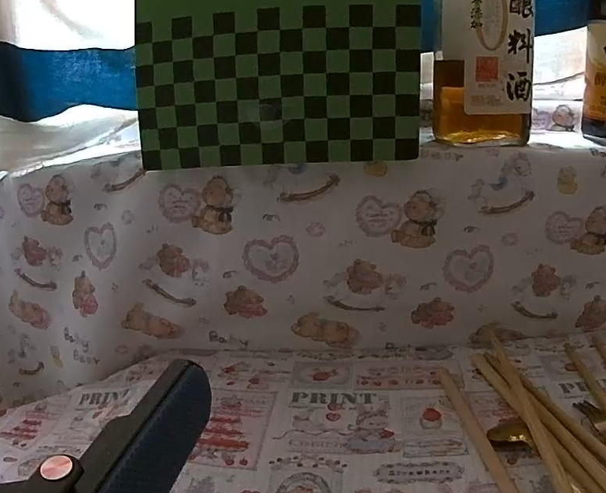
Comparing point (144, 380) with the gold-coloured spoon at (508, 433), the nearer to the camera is the gold-coloured spoon at (508, 433).
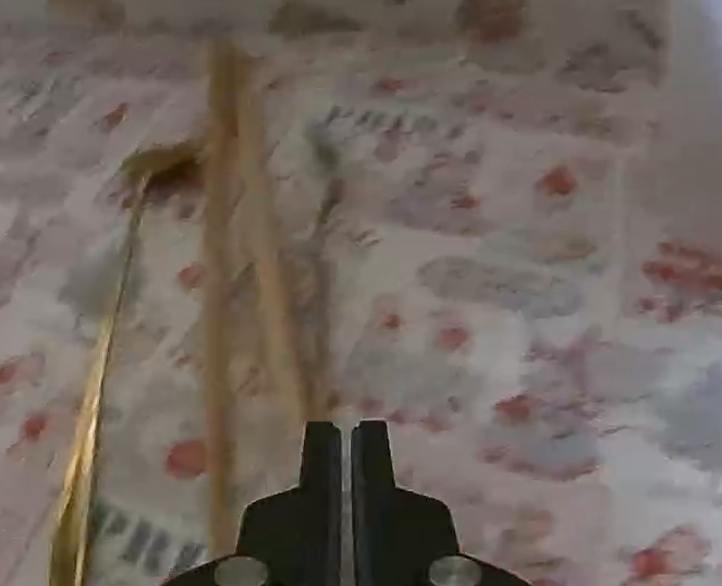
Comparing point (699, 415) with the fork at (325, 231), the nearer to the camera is point (699, 415).
